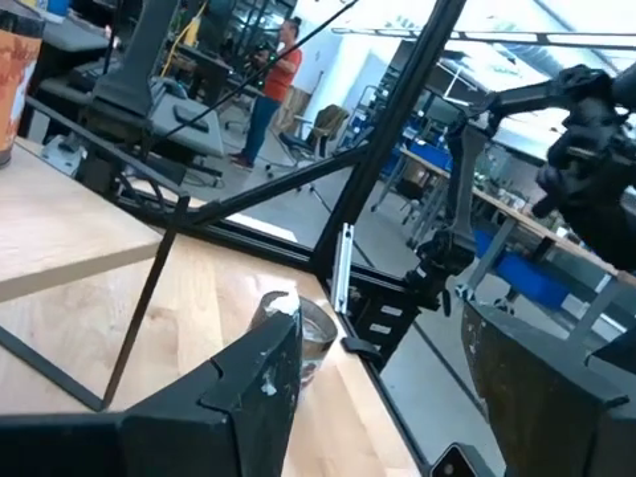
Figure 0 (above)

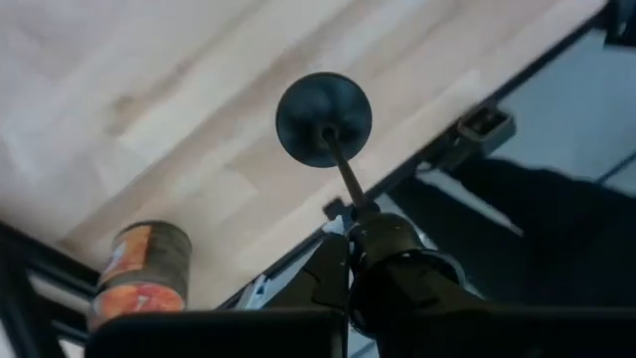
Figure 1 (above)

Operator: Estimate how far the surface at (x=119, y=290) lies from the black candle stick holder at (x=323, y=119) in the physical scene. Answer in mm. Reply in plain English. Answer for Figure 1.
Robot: Around 215 millimeters, point to point.
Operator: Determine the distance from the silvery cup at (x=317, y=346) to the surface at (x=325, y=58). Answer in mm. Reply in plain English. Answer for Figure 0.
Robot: It comes to 5085 millimeters.
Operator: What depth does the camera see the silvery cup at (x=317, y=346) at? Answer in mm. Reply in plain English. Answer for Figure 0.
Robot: It's about 370 millimeters away.
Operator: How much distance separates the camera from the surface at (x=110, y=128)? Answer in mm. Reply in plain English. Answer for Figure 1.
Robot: I'd estimate 279 millimeters.
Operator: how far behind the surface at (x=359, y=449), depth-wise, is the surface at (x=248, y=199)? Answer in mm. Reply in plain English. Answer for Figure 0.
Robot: Depth difference is 271 millimeters.
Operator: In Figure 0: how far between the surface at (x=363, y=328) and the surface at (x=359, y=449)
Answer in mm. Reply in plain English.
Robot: Roughly 426 millimeters in a straight line.
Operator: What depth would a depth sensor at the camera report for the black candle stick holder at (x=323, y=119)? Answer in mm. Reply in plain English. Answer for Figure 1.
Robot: It's 207 millimeters away.
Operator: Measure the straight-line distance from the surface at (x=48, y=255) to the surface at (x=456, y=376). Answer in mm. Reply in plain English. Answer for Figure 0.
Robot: approx 2716 millimeters
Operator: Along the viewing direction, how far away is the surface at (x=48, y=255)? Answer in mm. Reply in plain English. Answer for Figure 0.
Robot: It's about 206 millimeters away.
